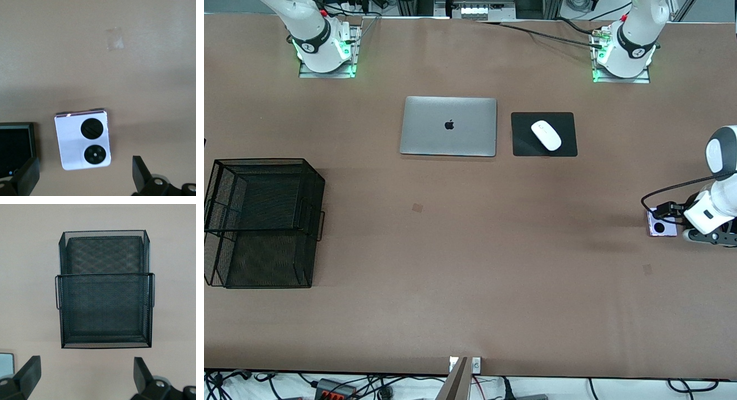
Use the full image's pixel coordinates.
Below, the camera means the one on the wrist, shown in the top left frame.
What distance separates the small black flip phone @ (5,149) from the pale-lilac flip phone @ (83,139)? 114 mm
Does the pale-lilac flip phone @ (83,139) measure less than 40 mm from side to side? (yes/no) No
